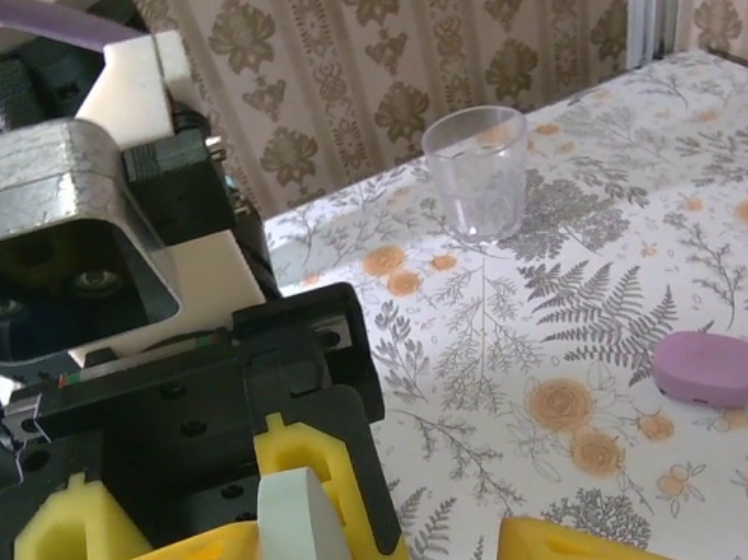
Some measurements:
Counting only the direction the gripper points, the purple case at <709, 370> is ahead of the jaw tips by 22.5 centimeters.
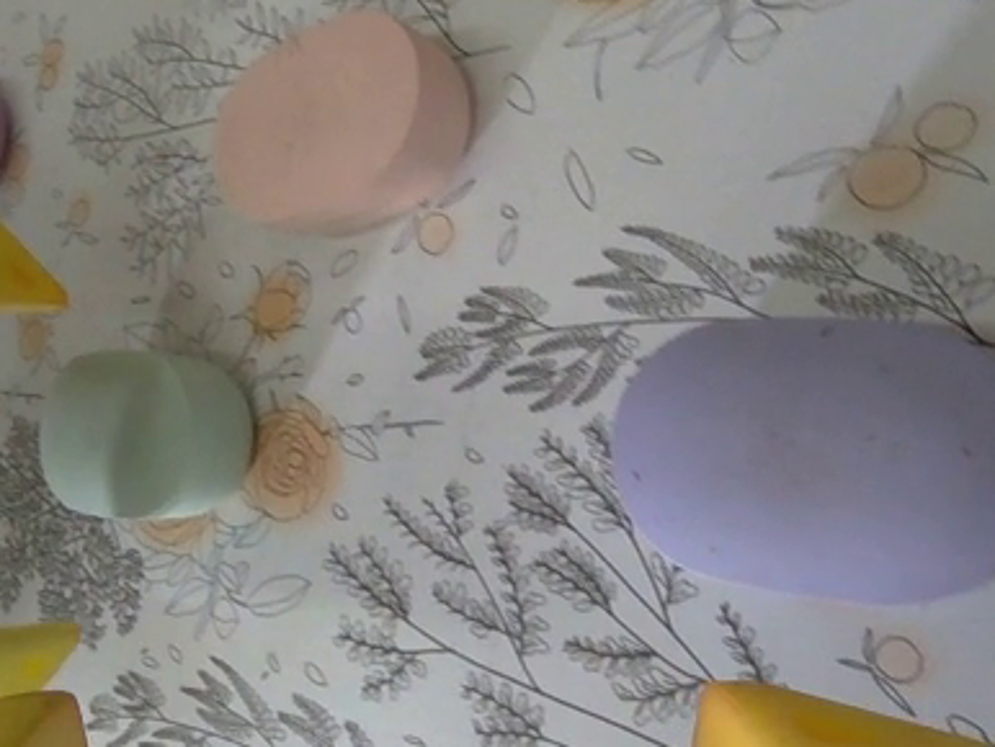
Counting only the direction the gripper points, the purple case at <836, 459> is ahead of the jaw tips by 4.9 centimeters.
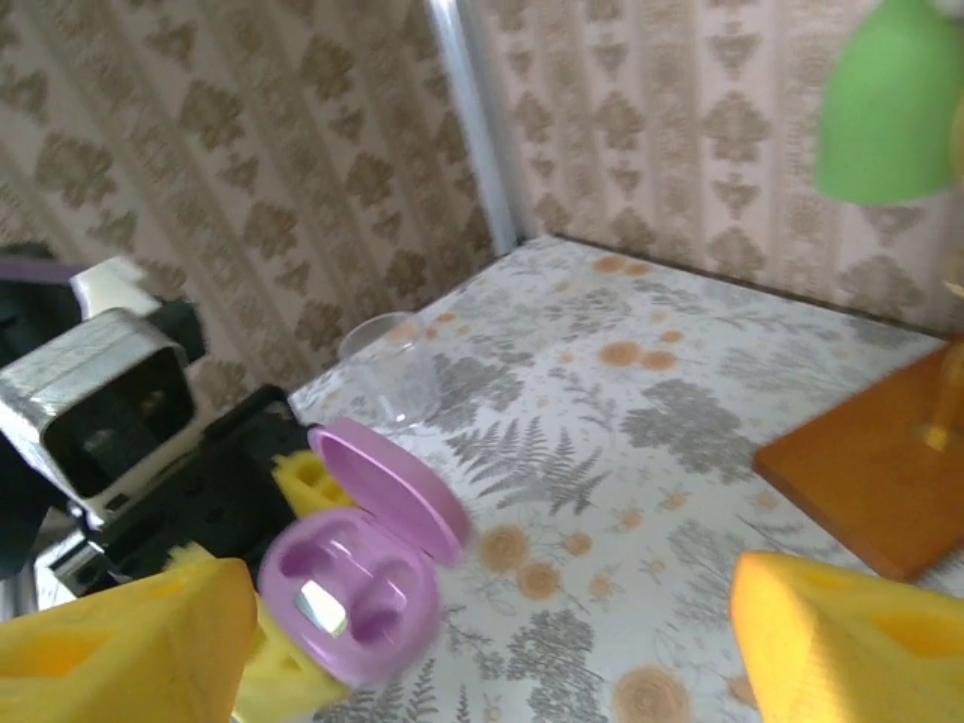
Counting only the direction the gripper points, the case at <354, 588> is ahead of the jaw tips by 5.5 centimeters.
